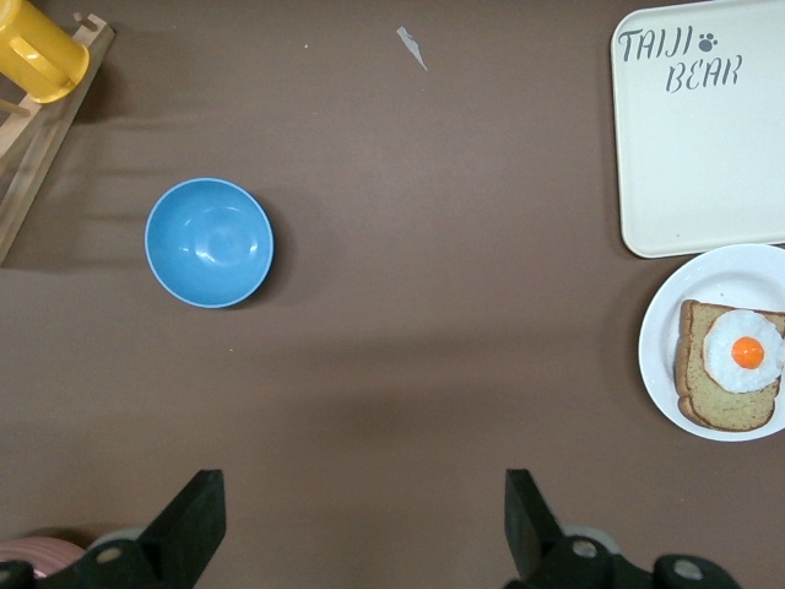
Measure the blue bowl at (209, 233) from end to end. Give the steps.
Physical span: about 13.5 cm
Edge pixels: (209, 178), (209, 307)
Span in the image = 307 - 178 = 129 px
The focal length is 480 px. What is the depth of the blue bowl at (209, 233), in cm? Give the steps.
Depth = focal length * physical span / span in the image = 480 * 13.5 / 129 = 50.2 cm
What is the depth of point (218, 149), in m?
0.530
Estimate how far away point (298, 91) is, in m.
0.522
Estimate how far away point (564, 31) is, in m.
0.512
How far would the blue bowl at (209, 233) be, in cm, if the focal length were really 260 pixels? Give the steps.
Depth = focal length * physical span / span in the image = 260 * 13.5 / 129 = 27.2 cm
